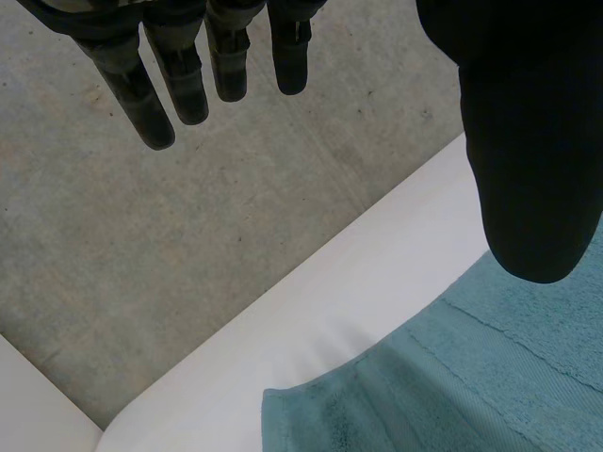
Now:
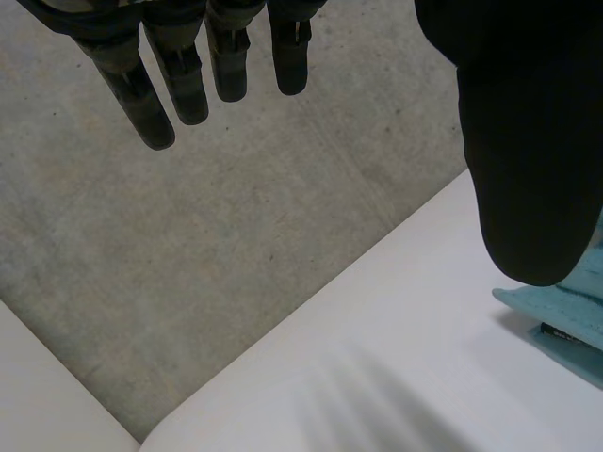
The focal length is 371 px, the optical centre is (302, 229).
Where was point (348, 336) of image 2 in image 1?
[313, 316]
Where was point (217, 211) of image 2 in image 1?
[183, 191]
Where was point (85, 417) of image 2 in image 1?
[41, 404]
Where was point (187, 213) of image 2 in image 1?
[151, 193]
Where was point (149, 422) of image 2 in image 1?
[112, 408]
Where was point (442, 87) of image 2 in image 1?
[414, 69]
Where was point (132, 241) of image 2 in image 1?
[93, 221]
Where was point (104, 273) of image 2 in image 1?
[62, 255]
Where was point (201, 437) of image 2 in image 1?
[162, 420]
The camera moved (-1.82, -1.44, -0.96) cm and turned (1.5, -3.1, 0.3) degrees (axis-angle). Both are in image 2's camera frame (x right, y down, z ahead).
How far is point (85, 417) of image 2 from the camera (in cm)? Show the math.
Match in image 1: (41, 404)
Lens distortion: small
Without the rotation = (41, 404) rotated by (-1.5, 3.1, -0.3) degrees = (68, 411)
Shift in x = 68 − 85 = -17 px
Pixels from centre = 68 − 302 = -234 px
Depth = (focal length × move right − pixels from centre × move ahead) ÷ shift = (371 × (-1.82) − (-234) × (-0.96)) ÷ (-17) = (-675.22 − 224.64) ÷ (-17) = -899.86 ÷ (-17) = 52.9 cm
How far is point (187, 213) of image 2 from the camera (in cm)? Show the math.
Match in image 1: (151, 193)
Lens distortion: small
Without the rotation = (151, 193) rotated by (-1.5, 3.1, -0.3) degrees = (174, 204)
Shift in x = 174 − 187 = -13 px
Pixels from centre = 174 − 302 = -128 px
Depth = (focal length × move right − pixels from centre × move ahead) ÷ shift = (371 × (-1.82) − (-128) × (-0.96)) ÷ (-13) = (-675.22 − 122.88) ÷ (-13) = -798.1 ÷ (-13) = 61.4 cm
